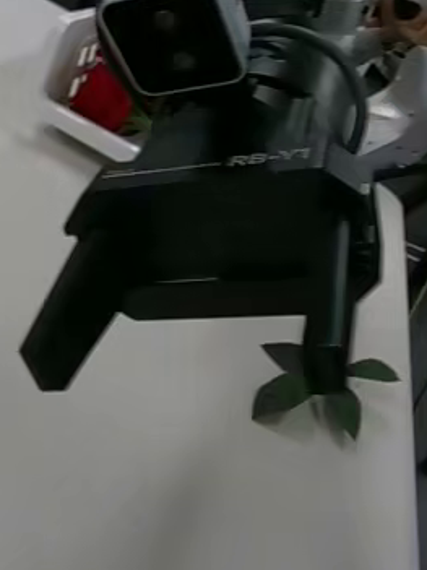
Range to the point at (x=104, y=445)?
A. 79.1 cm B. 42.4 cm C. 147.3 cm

B. 42.4 cm

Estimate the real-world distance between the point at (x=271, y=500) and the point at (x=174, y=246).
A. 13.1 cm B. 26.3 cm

B. 26.3 cm

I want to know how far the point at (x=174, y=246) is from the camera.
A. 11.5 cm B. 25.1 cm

B. 25.1 cm

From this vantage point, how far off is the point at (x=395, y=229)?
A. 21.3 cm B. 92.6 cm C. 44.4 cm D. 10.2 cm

B. 92.6 cm

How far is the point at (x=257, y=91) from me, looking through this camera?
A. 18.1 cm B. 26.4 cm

B. 26.4 cm

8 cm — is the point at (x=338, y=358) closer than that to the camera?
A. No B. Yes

A. No

